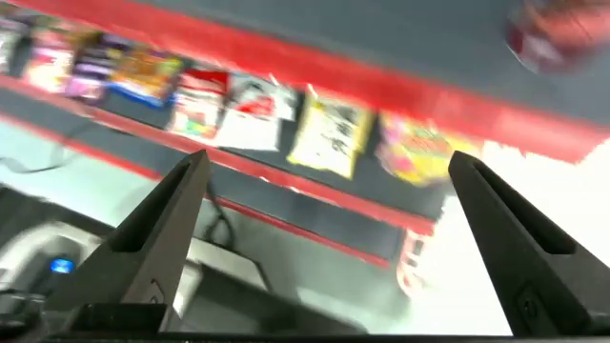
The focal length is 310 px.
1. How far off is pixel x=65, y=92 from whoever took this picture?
778 millimetres.
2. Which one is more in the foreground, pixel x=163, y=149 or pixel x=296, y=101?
Pixel x=296, y=101.
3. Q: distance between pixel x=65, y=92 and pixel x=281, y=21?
758 millimetres.
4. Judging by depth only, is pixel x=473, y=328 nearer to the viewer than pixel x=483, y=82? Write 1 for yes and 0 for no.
0
